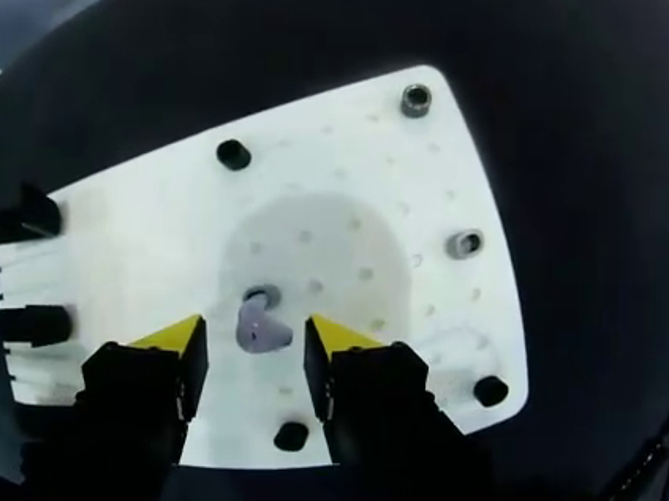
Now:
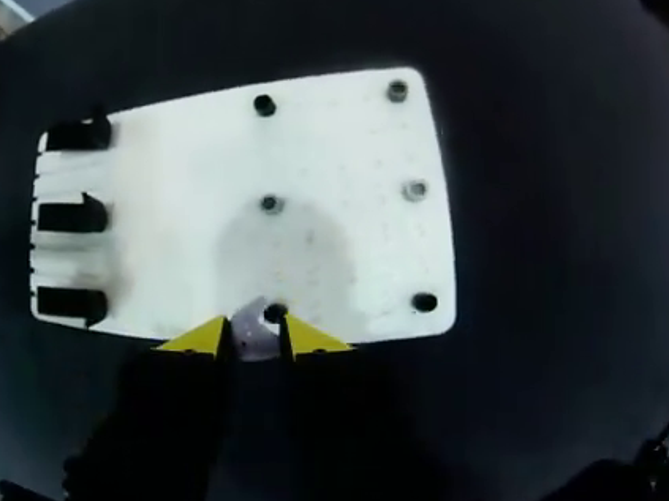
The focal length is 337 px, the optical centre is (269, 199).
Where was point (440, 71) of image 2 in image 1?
[461, 63]
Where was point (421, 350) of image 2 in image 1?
[486, 435]
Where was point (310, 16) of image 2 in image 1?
[280, 21]
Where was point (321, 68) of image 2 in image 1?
[305, 86]
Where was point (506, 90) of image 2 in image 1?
[544, 74]
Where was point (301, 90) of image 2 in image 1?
[282, 121]
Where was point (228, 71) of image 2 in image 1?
[185, 112]
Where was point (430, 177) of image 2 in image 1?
[478, 213]
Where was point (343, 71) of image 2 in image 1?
[336, 85]
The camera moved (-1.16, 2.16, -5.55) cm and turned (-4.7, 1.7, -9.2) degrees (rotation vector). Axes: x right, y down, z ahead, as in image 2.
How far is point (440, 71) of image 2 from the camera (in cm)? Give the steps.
Same point in image 1: (461, 63)
Lens distortion: too large to triangulate
Estimated depth ≈ 18.6 cm
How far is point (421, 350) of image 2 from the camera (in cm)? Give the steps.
Same point in image 1: (486, 435)
Lens distortion: too large to triangulate
Estimated depth ≈ 15.9 cm
